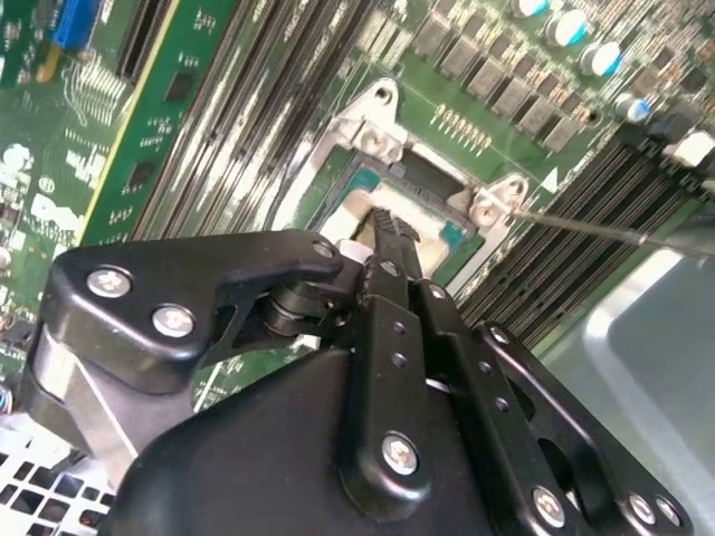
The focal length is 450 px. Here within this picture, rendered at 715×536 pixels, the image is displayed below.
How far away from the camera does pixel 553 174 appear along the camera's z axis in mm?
152

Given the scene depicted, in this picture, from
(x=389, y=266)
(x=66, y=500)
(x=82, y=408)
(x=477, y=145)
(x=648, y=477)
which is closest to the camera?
(x=82, y=408)

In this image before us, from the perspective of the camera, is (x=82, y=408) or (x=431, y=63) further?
(x=431, y=63)

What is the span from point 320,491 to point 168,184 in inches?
4.85

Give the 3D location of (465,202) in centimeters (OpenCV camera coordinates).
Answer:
(3.8, -2.2, 15.5)

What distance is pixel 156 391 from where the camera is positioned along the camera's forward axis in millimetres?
67

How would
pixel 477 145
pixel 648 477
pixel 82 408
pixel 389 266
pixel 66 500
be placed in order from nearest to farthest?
1. pixel 82 408
2. pixel 648 477
3. pixel 389 266
4. pixel 477 145
5. pixel 66 500

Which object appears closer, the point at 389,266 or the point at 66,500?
the point at 389,266

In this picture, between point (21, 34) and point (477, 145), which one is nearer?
point (21, 34)

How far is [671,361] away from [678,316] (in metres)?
0.017

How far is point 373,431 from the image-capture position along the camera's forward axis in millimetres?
63

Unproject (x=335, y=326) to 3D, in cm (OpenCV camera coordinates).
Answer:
(-0.5, 1.6, 11.6)

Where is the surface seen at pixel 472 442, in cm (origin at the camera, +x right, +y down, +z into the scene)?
(2.1, 3.2, 7.9)

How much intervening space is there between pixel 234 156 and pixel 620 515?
138mm

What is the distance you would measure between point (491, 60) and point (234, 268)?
97 millimetres

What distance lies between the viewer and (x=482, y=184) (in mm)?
153

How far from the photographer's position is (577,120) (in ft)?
0.471

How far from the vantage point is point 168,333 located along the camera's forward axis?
6.6 centimetres

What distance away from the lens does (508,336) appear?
121 mm

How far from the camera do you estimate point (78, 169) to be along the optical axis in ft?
0.494

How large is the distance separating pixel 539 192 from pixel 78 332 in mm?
144

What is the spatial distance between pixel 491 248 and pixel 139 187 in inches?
4.81

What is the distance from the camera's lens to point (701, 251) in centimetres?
15.8
